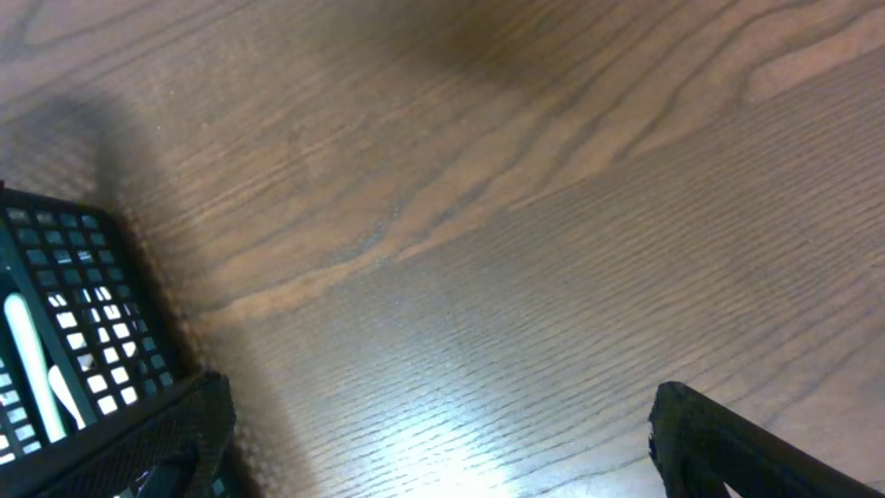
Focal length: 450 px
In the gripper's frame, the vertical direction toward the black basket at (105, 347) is down.
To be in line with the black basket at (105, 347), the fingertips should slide 18.0 cm to the left.
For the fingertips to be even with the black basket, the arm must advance 12.2 cm.
